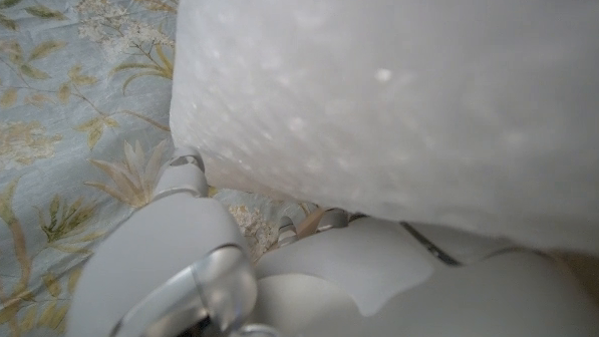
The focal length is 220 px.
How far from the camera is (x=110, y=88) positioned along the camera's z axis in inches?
14.21

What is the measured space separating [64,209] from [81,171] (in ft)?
0.167

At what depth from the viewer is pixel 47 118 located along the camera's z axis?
1.024 feet

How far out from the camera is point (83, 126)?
1.074 feet

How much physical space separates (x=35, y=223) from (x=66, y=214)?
0.029 m

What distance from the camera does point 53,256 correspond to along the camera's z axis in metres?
0.277

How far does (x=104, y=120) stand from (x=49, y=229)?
15.6cm

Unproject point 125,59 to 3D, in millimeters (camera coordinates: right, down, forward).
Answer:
(-303, -174, 385)

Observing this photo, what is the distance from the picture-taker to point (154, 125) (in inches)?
14.78

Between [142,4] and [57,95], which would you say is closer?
[57,95]

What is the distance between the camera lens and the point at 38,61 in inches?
12.99

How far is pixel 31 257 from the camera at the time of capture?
266mm

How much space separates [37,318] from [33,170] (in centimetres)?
17.3

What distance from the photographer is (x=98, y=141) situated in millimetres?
328

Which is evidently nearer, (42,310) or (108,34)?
(42,310)

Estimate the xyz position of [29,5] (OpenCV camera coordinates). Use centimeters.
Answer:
(-42.3, -23.5, 34.5)
